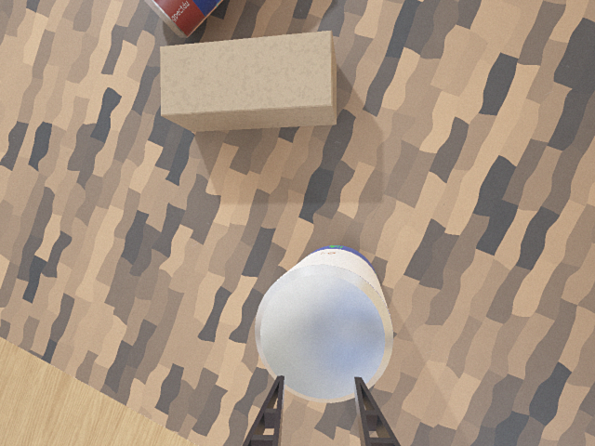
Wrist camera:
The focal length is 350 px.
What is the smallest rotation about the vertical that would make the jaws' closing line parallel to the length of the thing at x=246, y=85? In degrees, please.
0

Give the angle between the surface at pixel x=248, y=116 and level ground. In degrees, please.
90

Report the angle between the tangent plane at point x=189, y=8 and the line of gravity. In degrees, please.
13

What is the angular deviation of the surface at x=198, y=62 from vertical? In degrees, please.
90

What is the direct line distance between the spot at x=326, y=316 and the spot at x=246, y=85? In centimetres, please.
16.6

